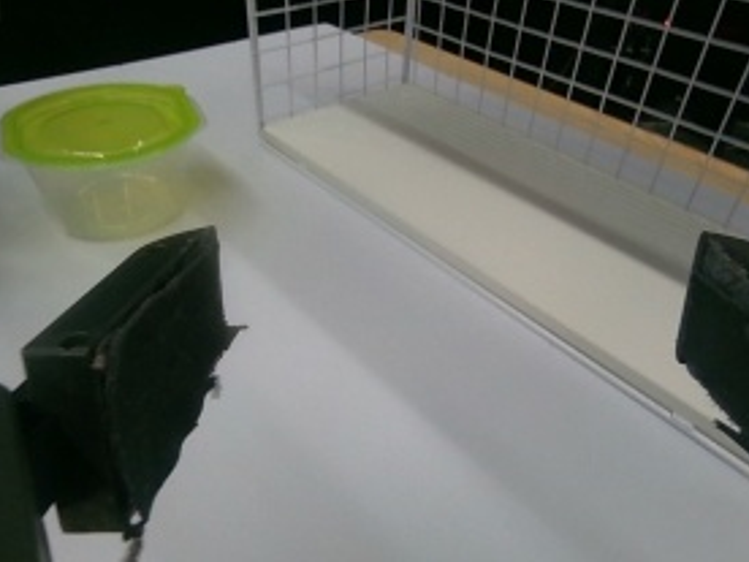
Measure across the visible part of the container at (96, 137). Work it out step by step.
Actual size ≈ 9.2 cm
Opposite edges: (100, 85), (100, 237)
Size in the image = 237 - 85 = 152 px
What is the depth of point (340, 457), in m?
0.244
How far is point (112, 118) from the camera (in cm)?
33.4
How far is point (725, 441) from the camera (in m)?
0.250
